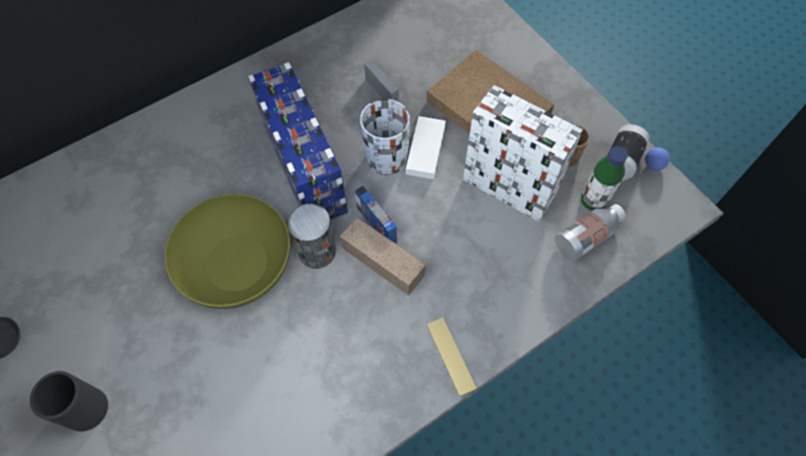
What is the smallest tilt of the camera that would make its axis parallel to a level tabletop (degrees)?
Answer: Roughly 63 deg.
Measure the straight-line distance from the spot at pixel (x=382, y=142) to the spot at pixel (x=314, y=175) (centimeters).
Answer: Roughly 14.2 cm.
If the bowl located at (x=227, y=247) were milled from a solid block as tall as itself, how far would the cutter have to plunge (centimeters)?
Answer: Roughly 6.3 cm.
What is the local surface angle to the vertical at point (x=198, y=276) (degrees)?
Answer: Roughly 54 deg.
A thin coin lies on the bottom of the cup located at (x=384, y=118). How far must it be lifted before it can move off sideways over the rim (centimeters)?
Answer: Roughly 12.3 cm.
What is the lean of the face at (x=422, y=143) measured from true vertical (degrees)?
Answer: Roughly 90 deg.
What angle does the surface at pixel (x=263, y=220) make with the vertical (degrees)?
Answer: Roughly 42 deg.
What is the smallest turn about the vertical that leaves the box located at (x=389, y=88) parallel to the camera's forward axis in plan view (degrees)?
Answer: Roughly 35 deg.
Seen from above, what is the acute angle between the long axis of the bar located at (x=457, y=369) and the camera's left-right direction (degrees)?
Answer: Roughly 67 deg.
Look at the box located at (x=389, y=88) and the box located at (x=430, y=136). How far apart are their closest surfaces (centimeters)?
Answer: Roughly 5.8 cm.
